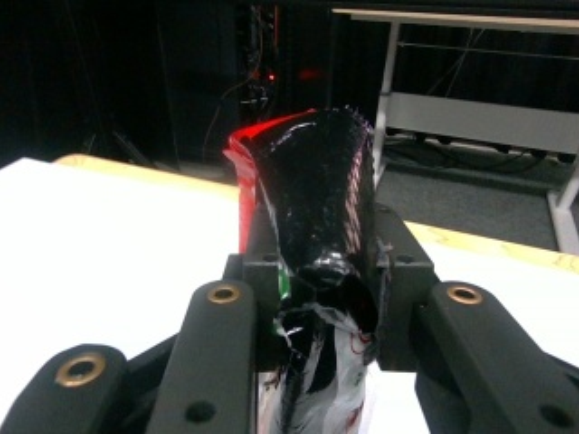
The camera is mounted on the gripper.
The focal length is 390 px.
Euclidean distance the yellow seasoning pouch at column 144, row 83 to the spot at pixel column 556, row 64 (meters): Can't see any yellow seasoning pouch.
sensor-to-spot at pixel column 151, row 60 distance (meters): 1.6
